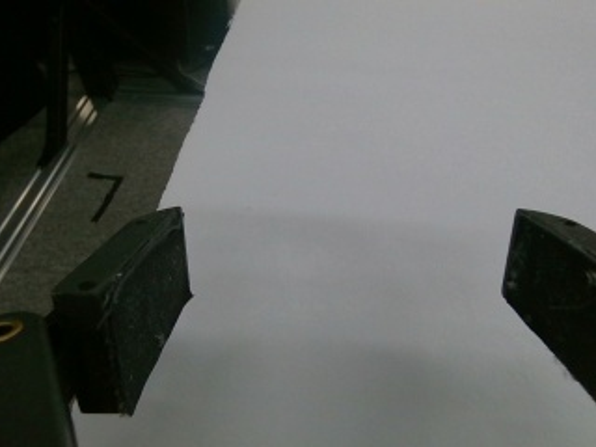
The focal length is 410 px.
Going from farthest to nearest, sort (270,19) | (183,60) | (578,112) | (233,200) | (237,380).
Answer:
(183,60) > (270,19) > (578,112) > (233,200) > (237,380)

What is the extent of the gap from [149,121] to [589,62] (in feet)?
3.64

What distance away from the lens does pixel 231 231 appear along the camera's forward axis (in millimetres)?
169

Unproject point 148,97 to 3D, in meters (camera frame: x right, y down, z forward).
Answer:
(-0.455, -0.382, 1.234)

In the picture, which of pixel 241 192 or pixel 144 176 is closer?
pixel 241 192

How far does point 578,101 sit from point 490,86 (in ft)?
0.16

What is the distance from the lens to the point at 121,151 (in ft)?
3.56

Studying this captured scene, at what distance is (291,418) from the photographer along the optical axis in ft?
0.41

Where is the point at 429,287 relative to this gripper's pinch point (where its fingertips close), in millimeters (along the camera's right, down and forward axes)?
(38, 17, 39)

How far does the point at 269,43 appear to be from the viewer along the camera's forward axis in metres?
0.26

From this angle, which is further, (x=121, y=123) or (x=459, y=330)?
(x=121, y=123)

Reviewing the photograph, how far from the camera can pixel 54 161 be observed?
3.451 feet

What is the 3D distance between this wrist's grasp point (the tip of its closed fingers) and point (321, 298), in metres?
0.04

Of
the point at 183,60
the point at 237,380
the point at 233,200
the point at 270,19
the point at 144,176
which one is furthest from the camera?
the point at 183,60

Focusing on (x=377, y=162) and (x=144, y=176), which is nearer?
(x=377, y=162)

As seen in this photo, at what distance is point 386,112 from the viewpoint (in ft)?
0.71

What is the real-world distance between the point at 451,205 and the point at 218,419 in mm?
126

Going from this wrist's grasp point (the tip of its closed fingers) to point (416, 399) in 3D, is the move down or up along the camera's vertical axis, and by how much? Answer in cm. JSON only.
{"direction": "down", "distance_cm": 4.9}

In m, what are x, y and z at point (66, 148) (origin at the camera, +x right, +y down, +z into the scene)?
(-0.612, -0.199, 1.074)

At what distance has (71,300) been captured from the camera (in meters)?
0.07

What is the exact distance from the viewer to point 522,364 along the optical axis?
0.13 metres

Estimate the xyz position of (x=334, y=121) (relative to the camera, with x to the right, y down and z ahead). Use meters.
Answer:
(0.019, -0.053, 0.213)

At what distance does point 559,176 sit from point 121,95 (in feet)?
4.24

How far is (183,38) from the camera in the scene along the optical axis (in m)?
1.12

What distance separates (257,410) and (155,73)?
1300 mm

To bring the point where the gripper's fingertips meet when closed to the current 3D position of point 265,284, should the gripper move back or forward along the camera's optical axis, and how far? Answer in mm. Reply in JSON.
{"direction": "forward", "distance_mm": 41}

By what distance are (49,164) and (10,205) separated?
0.14 m
